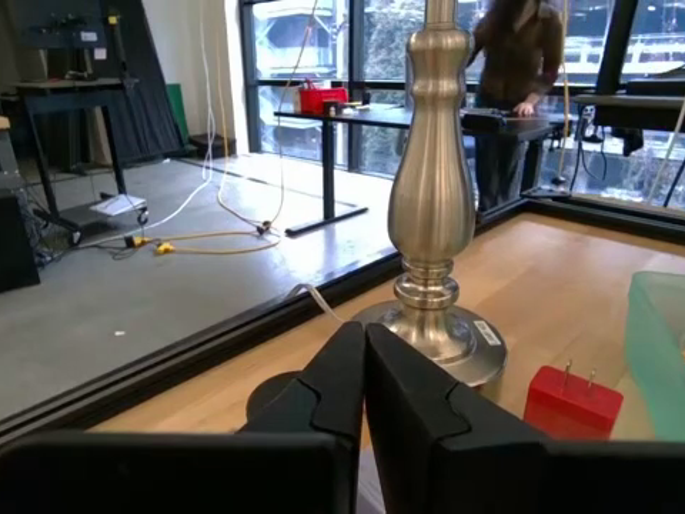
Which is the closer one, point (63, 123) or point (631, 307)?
point (631, 307)

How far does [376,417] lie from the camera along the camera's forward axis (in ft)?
0.287

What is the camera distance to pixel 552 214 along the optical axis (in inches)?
29.40

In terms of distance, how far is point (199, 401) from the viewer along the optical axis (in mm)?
341

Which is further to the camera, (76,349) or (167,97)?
(167,97)

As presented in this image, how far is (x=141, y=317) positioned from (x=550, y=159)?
2.258 metres

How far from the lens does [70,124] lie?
344.5 centimetres

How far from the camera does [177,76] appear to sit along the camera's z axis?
4.788 m

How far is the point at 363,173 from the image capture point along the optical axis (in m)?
4.302

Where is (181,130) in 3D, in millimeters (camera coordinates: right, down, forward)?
(-1642, -1289, 4630)

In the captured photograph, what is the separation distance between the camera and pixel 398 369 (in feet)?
0.262

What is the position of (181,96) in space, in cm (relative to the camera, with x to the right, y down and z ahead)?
(-170.9, -170.5, 481.7)

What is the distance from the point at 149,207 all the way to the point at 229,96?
1.649 metres

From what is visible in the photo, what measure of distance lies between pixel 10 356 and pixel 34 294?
559 millimetres

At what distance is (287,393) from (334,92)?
276.8 cm

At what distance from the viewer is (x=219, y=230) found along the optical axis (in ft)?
10.250

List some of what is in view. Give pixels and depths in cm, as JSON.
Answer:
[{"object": "red block", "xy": [575, 403], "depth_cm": 26.8}]

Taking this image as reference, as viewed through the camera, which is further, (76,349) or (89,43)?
(89,43)
